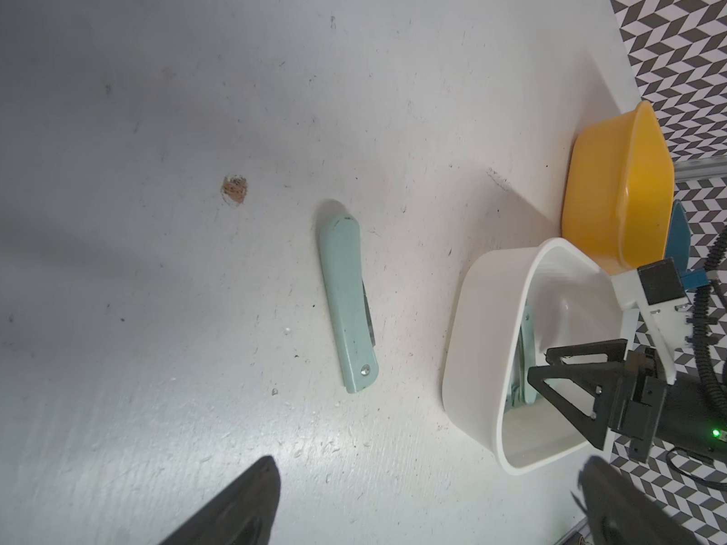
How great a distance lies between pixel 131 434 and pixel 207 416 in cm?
2.7

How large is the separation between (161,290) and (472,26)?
270 mm

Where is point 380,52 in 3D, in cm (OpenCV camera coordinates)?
(1.2, -12.6, 19.4)

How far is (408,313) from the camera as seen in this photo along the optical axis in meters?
0.221

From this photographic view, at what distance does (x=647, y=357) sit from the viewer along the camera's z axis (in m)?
0.219

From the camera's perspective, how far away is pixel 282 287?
17.0 centimetres

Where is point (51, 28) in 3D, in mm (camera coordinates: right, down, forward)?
(-101, -75, 124)

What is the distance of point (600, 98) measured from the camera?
376 millimetres

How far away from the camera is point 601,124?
0.320 meters

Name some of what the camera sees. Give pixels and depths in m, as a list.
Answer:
- scuffed matte white tabletop (143, 141): 0.137 m
- lone mint knife (349, 302): 0.182 m

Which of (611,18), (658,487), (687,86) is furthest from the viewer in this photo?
(658,487)

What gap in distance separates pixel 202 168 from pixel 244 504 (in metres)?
0.124

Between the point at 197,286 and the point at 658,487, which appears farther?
the point at 658,487

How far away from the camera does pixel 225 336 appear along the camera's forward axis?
15.7 centimetres

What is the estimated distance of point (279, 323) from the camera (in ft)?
0.559

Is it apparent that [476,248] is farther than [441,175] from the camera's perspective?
Yes

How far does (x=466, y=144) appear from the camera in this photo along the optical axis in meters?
0.243

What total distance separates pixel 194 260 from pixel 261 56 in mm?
95
